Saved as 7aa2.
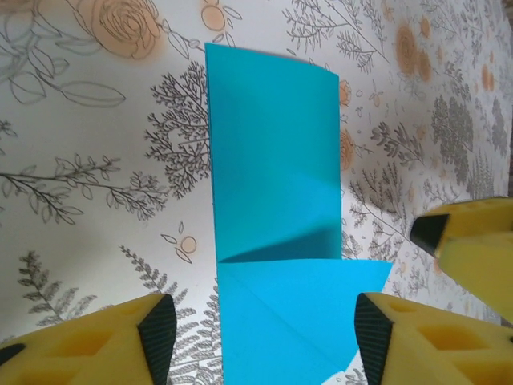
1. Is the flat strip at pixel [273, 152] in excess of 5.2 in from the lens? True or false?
True
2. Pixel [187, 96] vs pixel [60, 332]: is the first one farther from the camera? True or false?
True
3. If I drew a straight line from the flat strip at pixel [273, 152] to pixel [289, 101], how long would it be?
Approximately 1.3 in
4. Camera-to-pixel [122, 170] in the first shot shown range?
Approximately 4.5 in
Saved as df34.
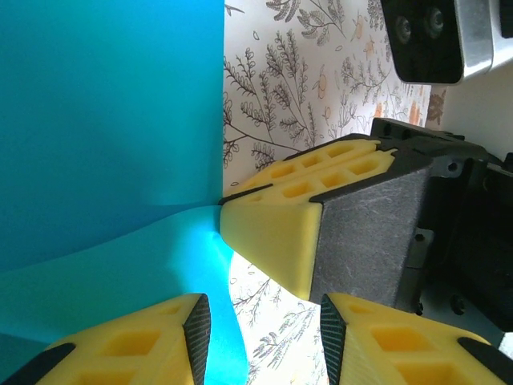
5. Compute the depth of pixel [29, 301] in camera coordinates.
Approximately 2.8 in
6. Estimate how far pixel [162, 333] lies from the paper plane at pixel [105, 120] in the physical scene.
Approximately 2.1 in
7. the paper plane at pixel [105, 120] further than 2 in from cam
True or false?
True
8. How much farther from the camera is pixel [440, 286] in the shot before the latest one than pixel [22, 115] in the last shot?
11.1 in
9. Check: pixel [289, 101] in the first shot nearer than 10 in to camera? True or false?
True
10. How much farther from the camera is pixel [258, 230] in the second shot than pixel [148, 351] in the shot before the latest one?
1.2 in
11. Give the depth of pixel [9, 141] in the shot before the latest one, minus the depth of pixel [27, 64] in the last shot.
1.1 in
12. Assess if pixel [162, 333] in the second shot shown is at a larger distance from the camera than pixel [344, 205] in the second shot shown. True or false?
False
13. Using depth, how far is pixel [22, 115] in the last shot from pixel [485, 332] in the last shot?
Approximately 5.3 in
